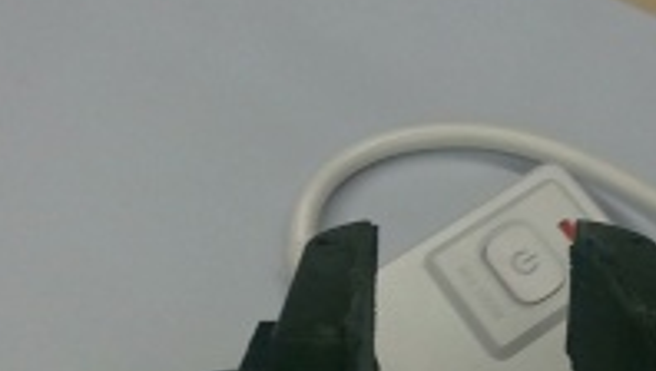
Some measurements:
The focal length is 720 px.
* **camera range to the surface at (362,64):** 0.218 meters
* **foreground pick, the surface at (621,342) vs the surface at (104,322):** The surface at (621,342)
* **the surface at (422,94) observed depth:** 0.211 meters
